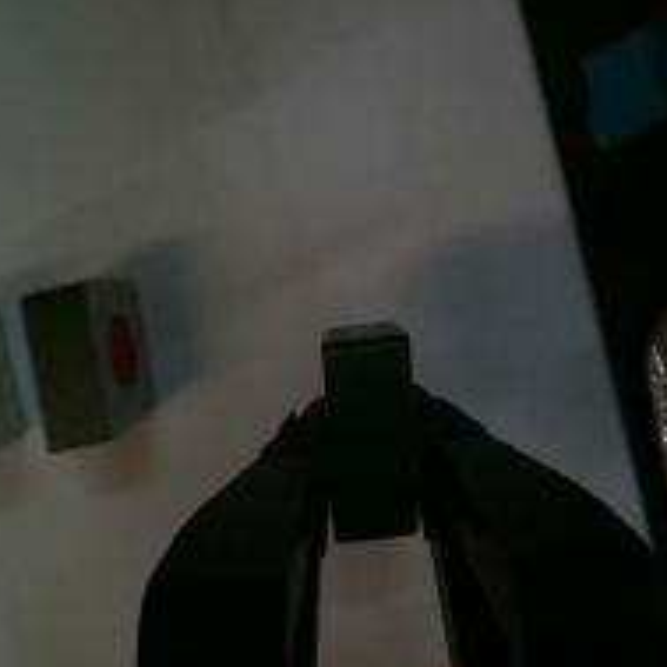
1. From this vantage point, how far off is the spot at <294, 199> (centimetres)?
18.8 cm
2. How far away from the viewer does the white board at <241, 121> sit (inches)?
7.4 in
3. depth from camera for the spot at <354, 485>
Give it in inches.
4.1 in
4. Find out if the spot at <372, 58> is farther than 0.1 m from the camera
yes
